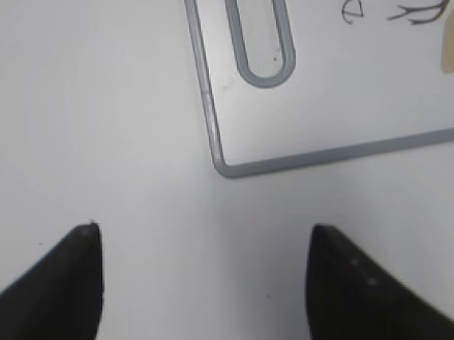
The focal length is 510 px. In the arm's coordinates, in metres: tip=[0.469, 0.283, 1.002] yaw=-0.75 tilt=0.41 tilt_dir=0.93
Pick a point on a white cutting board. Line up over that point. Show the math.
White cutting board: pixel (368, 82)
Where the gripper would land: (215, 193)
Error right in the picture ~ 0.102 m
Error up in the picture ~ 0.077 m
Picture right, in the arm's axes = (cos(yaw), sin(yaw)) = (cos(-0.75), sin(-0.75)) = (0.732, -0.682)
Picture up, in the arm's axes = (-sin(yaw), cos(yaw)) = (0.682, 0.732)
Move = error right * picture right + error up * picture up = 0.102 * (0.732, -0.682) + 0.077 * (0.682, 0.732) = (0.127, -0.013) m
New position = tip + move = (0.469, 0.283) + (0.127, -0.013) = (0.596, 0.270) m
Distance to move = sqrt(0.127**2 + (-0.013)**2) = 0.128 m
Already lined up (within 0.02 m)? 0.128 >= 0.02, so no
